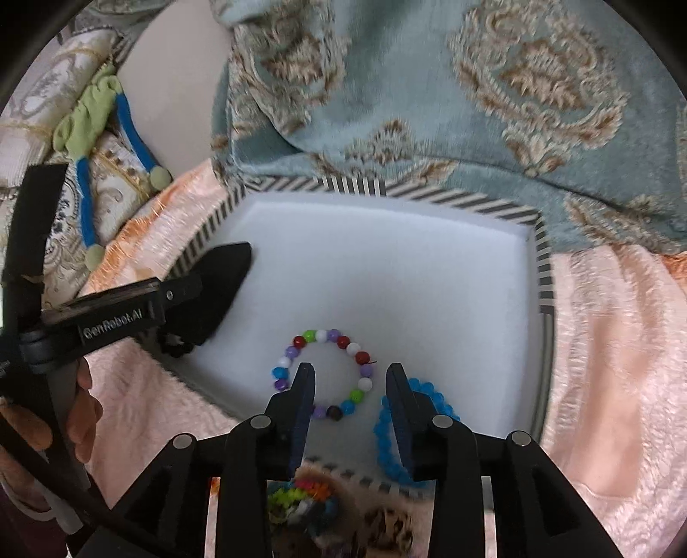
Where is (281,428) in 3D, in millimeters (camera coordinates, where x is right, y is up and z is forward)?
(-20, -39, 75)

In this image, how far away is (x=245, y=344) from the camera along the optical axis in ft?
0.671

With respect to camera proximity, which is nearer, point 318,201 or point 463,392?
point 463,392

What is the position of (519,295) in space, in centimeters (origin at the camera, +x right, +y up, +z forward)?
(13.6, 0.7, 17.6)

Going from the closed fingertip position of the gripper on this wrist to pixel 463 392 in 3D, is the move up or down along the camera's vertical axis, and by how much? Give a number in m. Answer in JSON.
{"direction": "down", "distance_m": 0.021}

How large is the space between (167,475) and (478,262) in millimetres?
235

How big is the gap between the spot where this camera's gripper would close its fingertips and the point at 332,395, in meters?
0.048

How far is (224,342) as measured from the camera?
8.25 inches

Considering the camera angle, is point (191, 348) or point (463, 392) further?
point (191, 348)

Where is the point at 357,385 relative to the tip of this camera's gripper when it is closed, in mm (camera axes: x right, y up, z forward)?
(7, -17, 40)

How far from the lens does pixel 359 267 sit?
0.221 m

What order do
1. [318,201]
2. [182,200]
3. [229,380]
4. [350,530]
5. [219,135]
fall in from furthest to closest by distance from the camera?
[182,200] > [219,135] > [318,201] > [229,380] > [350,530]

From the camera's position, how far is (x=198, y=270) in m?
0.214

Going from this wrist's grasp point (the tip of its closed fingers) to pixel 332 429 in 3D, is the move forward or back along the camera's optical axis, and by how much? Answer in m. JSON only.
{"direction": "forward", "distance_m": 0.028}

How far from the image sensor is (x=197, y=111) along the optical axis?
37.8 cm

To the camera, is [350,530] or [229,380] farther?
[229,380]

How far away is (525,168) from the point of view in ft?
0.683

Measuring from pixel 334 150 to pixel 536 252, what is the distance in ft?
0.868

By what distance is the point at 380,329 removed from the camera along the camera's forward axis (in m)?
0.188

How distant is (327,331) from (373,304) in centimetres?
4.1

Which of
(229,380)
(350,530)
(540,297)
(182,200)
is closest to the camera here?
(350,530)

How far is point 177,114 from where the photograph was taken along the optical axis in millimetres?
389

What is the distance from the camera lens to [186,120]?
15.82 inches

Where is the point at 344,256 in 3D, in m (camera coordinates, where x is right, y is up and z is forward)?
(-0.001, 0.043, 0.231)

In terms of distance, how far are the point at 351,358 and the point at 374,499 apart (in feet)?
0.321

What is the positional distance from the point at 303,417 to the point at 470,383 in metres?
0.118

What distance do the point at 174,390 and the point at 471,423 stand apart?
0.779 feet
